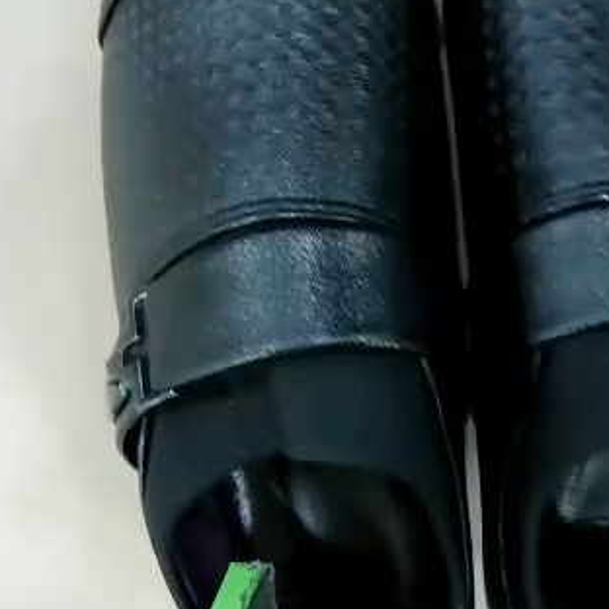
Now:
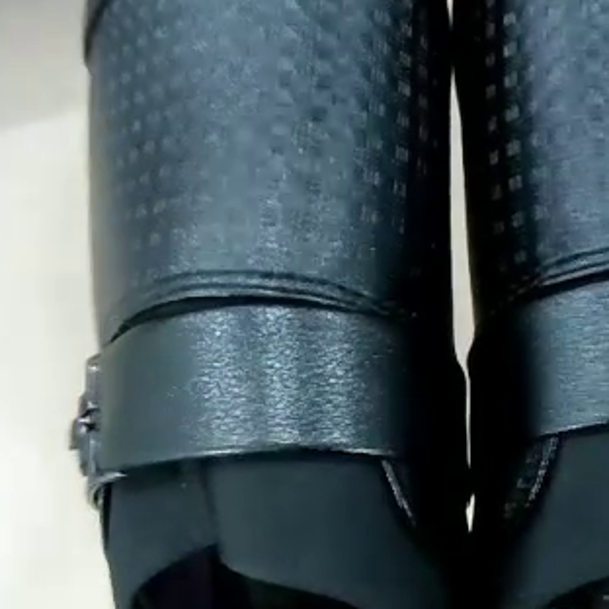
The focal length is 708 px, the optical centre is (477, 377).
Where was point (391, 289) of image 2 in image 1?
moved
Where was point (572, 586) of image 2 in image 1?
moved
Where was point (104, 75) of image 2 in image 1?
moved
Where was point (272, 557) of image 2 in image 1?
moved
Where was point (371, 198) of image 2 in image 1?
moved
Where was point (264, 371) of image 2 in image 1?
moved
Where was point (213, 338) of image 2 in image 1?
moved
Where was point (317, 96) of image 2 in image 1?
moved
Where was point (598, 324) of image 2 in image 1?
moved
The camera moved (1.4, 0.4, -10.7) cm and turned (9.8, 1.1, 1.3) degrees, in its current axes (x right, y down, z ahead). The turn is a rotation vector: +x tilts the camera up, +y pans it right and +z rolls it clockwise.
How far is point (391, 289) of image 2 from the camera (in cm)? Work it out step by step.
Same point in image 1: it moved, so can't triangulate
Estimated depth ≈ 10.5 cm
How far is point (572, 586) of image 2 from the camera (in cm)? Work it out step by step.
Same point in image 1: it moved, so can't triangulate
Estimated depth ≈ 9.8 cm
